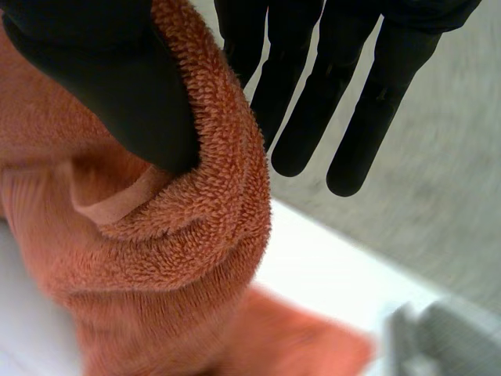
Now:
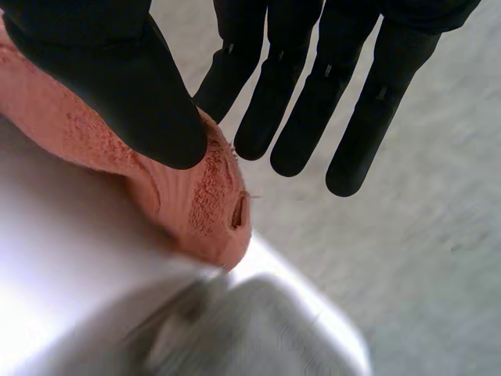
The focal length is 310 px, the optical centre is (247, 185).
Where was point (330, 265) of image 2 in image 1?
[464, 262]
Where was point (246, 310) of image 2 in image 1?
[458, 328]
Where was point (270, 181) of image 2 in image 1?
[391, 202]
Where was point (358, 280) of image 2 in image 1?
[494, 270]
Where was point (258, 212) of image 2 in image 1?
[385, 231]
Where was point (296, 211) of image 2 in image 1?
[420, 223]
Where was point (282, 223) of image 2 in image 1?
[409, 235]
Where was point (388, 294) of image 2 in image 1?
out of view
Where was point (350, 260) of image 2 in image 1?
[482, 254]
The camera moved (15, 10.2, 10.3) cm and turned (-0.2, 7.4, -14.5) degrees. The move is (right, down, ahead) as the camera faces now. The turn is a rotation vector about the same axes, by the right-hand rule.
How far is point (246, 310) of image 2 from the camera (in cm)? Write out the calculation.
In image 1: (458, 328)
Lens distortion: small
Without the rotation = (458, 328) rotated by (0.2, -7.4, 14.5) degrees = (366, 357)
Parallax in x = 366 - 246 = 120 px
Pixels from centre = 366 - 247 = 119 px
Depth = (focal length · move right - pixels from centre · move ahead) / parallax = (310 · 15 - 119 · 10.3) / 120 = (4650 - 1225.7) / 120 = 3424.3 / 120 = 28.5 cm
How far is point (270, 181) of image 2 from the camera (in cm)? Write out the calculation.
In image 1: (391, 202)
Lens distortion: small
Without the rotation = (391, 202) rotated by (0.2, -7.4, 14.5) degrees = (337, 229)
Parallax in x = 337 - 270 = 67 px
Pixels from centre = 337 - 247 = 90 px
Depth = (focal length · move right - pixels from centre · move ahead) / parallax = (310 · 15 - 90 · 10.3) / 67 = (4650 - 927) / 67 = 3723 / 67 = 55.6 cm
